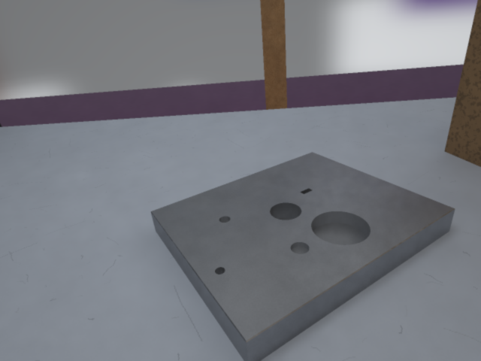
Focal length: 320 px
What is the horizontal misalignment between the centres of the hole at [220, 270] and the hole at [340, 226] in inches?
about 3.5 inches
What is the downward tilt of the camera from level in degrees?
about 27 degrees
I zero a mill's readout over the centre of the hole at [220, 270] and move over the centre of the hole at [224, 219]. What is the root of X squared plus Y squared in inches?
about 2.2 inches
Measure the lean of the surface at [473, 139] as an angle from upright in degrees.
about 0 degrees
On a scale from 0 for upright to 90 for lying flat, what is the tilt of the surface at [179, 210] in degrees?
about 90 degrees
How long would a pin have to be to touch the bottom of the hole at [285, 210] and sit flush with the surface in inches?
about 0.6 inches
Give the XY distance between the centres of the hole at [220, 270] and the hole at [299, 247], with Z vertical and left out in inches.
about 2.1 inches
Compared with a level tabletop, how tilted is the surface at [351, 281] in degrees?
about 90 degrees
